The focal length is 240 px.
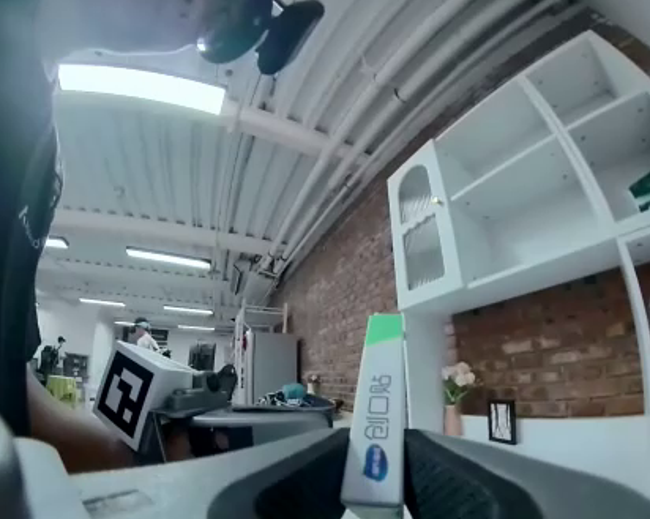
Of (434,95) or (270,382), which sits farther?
(270,382)

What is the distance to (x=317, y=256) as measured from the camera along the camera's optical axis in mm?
2894

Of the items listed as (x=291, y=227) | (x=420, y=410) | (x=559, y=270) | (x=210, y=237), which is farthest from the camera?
(x=210, y=237)

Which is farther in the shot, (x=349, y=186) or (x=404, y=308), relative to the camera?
(x=349, y=186)

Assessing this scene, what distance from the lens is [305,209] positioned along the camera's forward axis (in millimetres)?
2544

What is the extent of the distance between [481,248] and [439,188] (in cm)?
27.1

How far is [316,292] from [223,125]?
1.809 m

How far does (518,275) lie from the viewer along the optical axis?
0.509 meters

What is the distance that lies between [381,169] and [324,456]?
2.123 meters

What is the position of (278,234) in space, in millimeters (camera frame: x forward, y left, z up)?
(2870, 539, 296)

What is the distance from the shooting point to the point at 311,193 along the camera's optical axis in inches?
92.08

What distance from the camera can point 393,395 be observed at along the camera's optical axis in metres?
0.098

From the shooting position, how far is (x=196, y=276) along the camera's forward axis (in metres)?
4.887

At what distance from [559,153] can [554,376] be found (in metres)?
0.724

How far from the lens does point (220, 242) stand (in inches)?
138.79

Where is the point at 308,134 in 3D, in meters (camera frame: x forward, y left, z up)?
(2.027, 0.165, 1.056)

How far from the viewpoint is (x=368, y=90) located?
4.494 feet

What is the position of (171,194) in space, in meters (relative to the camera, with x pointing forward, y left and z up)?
(2.857, 1.887, 0.834)

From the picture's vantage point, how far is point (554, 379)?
496 mm

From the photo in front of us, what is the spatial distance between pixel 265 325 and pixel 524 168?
3.637 m

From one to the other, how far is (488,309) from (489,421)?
452mm

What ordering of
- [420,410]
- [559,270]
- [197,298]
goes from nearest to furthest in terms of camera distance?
[559,270] < [420,410] < [197,298]

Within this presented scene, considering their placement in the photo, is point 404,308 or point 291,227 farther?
point 291,227
